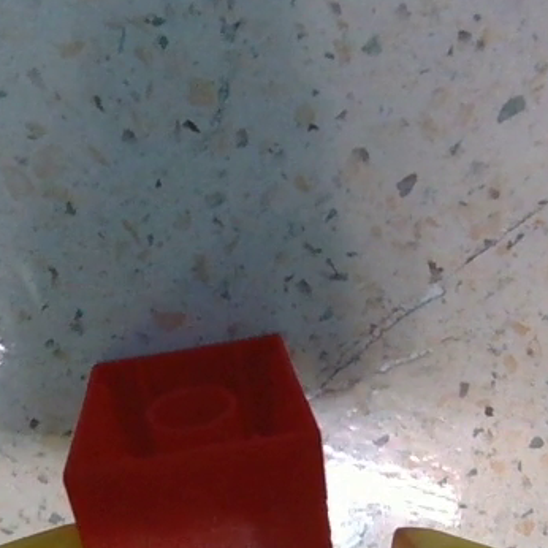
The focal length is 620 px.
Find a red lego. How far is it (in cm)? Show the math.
Pixel: (195, 472)
Opposite edges: (82, 534), (325, 493)
Size in pixels = sqrt((325 - 82)^2 + (534 - 493)^2) = 246 px
True size ≈ 3.0 cm
Depth = focal length * true size / size in pixels = 620 * 3.0 / 246 = 7.6 cm
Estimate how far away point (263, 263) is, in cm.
9.8
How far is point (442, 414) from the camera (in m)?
0.112
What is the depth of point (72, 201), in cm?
9.2
